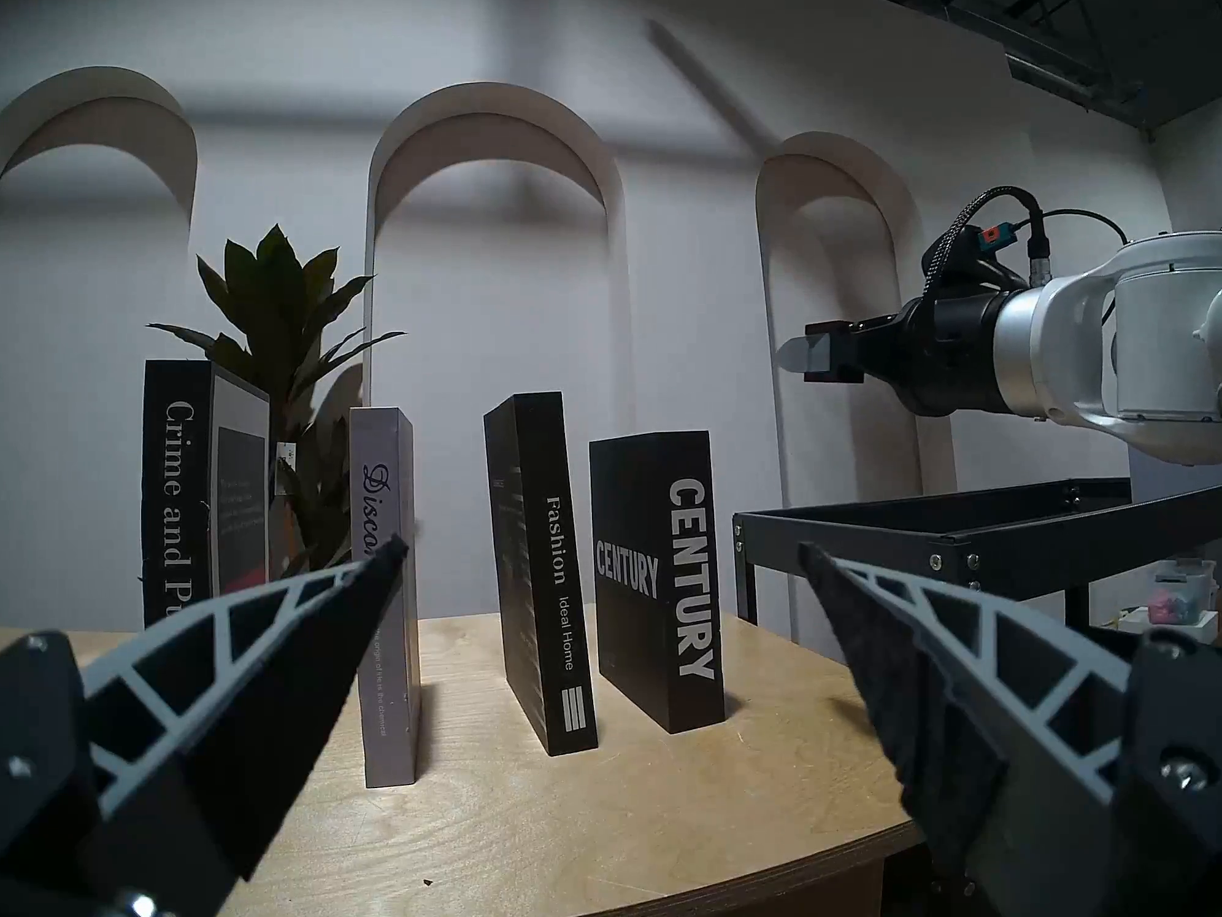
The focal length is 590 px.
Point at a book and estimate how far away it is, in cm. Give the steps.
Pixel: (379, 429)
Edges: (379, 408), (390, 785)
Size in pixels = sqrt((390 - 379)^2 + (785 - 408)^2) = 377 px
Actual size ≈ 23.8 cm
Distance from the camera = focal length * actual size / size in pixels = 590 * 23.8 / 377 = 37.2 cm
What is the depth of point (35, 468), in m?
1.458
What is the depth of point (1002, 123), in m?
2.581
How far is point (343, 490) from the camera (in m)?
1.512
